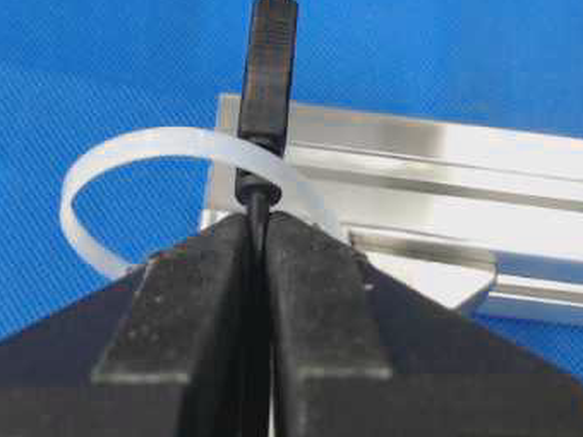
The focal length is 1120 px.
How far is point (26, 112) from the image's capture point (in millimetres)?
249

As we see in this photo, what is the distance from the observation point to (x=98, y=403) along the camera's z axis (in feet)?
0.289

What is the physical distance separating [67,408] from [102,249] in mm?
92

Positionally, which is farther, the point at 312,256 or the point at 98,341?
the point at 312,256

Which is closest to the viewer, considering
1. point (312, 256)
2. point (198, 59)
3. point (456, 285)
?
point (312, 256)

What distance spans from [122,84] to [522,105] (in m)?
0.094

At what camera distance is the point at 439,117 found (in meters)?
0.259

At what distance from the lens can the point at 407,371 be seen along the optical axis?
0.312 ft

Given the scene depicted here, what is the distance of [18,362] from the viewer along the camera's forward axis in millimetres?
96

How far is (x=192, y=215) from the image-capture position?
0.784 feet

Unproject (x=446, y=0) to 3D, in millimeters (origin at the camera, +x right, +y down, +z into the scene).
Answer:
(39, -54, 278)

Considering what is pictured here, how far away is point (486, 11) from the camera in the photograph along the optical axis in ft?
0.909

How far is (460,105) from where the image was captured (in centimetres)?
26.2

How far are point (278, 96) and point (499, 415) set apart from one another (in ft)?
0.237

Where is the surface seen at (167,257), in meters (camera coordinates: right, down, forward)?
(-0.015, 0.005, 0.133)

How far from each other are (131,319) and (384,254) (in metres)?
0.109

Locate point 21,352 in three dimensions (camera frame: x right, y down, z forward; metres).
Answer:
(-0.024, 0.012, 0.099)

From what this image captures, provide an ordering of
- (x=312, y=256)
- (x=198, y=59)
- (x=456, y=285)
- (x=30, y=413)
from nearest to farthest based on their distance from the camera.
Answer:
(x=30, y=413) < (x=312, y=256) < (x=456, y=285) < (x=198, y=59)

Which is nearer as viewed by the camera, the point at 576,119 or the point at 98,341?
the point at 98,341

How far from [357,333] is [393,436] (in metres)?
0.022

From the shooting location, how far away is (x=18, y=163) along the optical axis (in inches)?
9.54

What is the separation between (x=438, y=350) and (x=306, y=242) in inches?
1.48

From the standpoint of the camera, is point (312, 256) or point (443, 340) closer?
point (443, 340)
